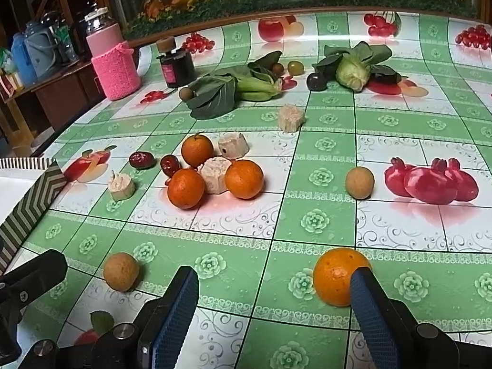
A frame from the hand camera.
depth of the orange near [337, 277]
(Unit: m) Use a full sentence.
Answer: Along the camera's viewing axis, the orange near [337, 277] is 0.153 m out.
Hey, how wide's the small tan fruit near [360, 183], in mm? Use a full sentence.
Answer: A grasp on the small tan fruit near [360, 183] requires a jaw opening of about 23 mm.
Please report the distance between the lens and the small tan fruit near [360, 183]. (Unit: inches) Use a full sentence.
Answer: The estimated depth of the small tan fruit near [360, 183] from the camera is 8.3 in.
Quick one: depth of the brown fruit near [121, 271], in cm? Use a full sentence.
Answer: From where the picture was taken, the brown fruit near [121, 271] is about 17.8 cm away.
